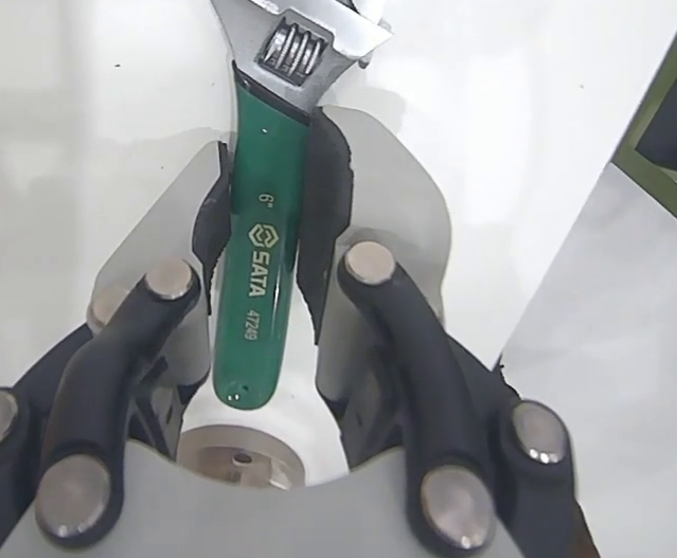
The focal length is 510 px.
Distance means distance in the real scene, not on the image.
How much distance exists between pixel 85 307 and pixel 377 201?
10.6 cm

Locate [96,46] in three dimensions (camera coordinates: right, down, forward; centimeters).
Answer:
(-5.5, -5.1, 10.1)

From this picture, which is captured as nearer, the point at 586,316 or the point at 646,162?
the point at 646,162

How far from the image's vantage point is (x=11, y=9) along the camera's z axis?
94mm

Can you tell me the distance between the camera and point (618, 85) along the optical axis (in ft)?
0.36

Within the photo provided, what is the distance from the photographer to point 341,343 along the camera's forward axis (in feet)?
0.29

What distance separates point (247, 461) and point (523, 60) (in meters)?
0.16

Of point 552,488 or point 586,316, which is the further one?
point 586,316

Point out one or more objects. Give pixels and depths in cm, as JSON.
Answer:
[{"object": "wrench", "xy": [289, 21], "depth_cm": 9.2}]

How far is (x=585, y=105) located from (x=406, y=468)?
0.09 meters

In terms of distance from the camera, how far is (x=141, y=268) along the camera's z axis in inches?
3.54

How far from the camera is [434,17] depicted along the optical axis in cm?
9.9

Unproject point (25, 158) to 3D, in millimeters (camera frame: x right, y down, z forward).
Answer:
(-81, -29, 120)

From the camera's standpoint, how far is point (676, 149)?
64.1 cm

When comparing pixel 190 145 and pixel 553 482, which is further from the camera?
pixel 190 145

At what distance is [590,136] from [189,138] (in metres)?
0.10

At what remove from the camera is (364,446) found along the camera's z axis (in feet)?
0.28

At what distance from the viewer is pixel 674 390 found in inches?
46.00
